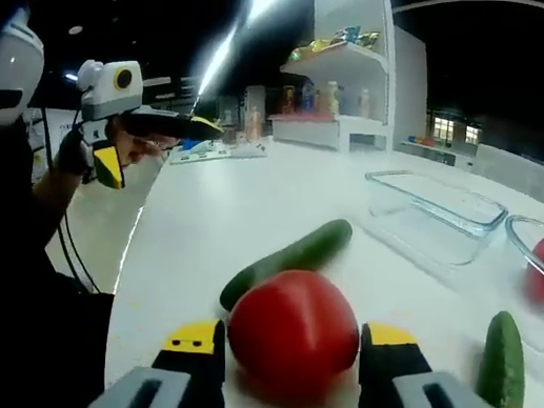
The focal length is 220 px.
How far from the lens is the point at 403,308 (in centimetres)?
13.8

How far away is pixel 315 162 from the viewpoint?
2.239 ft

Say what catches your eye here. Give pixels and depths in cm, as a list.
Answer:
- held tomato [293,334]: 7.3 cm

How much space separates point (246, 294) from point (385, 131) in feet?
3.926

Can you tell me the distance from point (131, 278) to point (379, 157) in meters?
0.929

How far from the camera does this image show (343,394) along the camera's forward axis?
83 millimetres

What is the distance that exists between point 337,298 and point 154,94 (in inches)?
295.71

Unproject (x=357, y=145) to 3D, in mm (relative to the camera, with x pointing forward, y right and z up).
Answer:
(1201, 492, 349)

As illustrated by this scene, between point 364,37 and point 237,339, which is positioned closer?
point 237,339

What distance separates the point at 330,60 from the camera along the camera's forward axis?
0.996 m

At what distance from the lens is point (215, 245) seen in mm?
242

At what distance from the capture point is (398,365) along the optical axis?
0.054 m

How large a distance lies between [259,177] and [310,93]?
2.755ft

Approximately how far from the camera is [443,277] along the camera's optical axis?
16.1 centimetres

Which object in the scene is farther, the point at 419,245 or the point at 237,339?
the point at 419,245

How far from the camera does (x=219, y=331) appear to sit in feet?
0.297

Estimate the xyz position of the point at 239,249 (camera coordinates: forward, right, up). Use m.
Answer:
(0.233, -0.035, -0.049)
